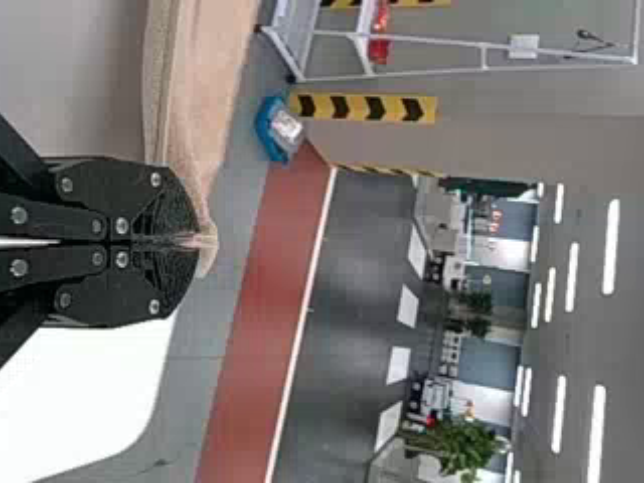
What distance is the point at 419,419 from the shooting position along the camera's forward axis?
28.355 ft

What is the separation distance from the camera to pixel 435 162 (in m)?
2.59

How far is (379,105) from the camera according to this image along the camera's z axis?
2179mm

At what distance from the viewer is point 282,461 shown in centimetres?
300.4

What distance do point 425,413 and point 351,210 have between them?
20.977 feet

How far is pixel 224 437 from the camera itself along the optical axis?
2232 mm

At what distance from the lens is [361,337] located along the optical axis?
180.73 inches

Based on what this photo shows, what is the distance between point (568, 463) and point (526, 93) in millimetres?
6429

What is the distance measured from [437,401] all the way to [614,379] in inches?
171.52

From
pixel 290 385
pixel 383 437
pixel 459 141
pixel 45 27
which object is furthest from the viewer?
pixel 383 437

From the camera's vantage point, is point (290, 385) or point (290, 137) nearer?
point (290, 137)

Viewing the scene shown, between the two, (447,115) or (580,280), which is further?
(580,280)

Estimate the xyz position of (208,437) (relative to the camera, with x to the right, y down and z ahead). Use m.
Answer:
(-0.532, 0.923, 2.080)

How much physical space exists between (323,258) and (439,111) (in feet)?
5.05

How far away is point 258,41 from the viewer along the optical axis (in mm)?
2042

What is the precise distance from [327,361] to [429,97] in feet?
7.75

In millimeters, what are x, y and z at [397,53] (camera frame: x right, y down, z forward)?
(388, -963, 2205)

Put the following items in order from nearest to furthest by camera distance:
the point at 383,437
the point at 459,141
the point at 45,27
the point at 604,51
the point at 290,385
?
the point at 45,27 → the point at 604,51 → the point at 459,141 → the point at 290,385 → the point at 383,437

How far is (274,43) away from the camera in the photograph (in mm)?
2175

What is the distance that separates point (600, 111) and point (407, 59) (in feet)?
3.04

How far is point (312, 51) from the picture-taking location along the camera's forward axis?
2.37 meters

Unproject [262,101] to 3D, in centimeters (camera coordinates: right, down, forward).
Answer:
(-28.7, -68.5, 215.2)

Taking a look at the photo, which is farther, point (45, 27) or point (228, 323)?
point (228, 323)
